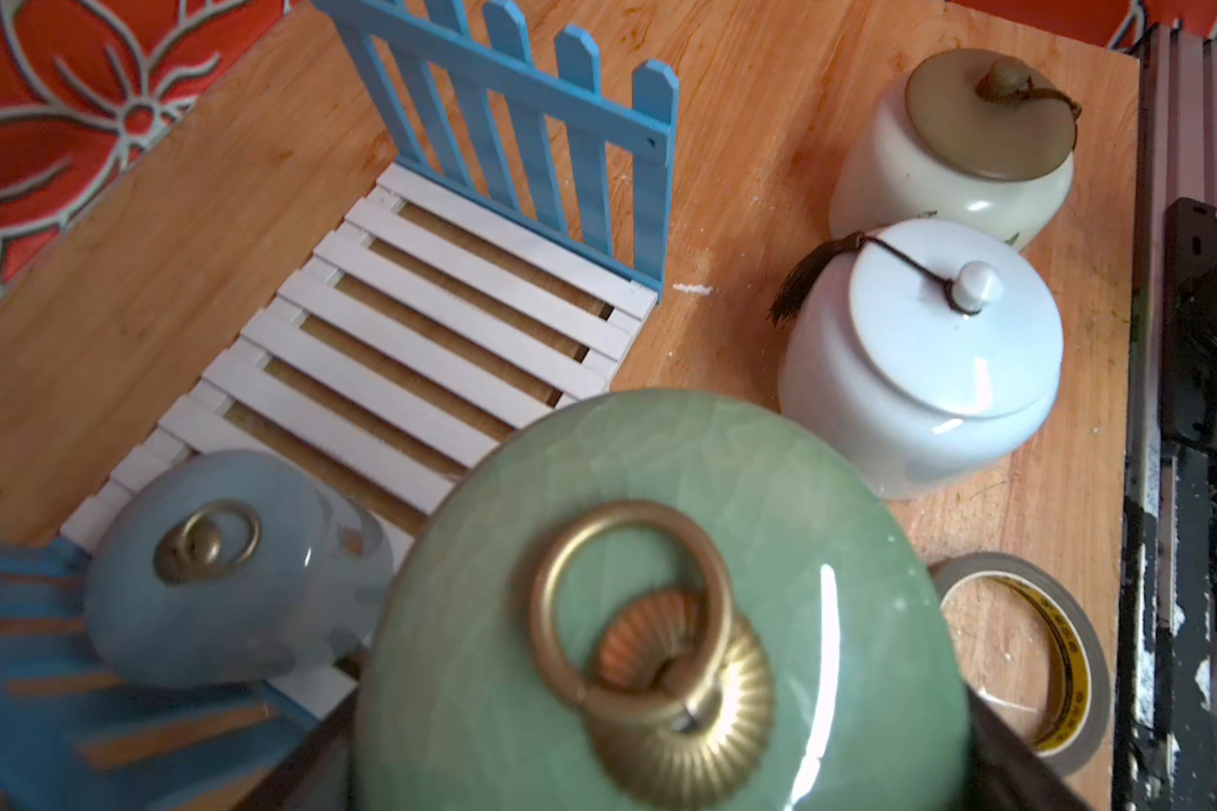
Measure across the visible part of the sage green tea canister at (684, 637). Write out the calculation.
Physical size ≈ 7.7 cm
Endpoints: (377, 637), (948, 637)
Size in the image = 948 − 377 = 571 px
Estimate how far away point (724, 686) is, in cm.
6.5
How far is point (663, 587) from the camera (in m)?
0.069
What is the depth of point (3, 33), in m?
0.346
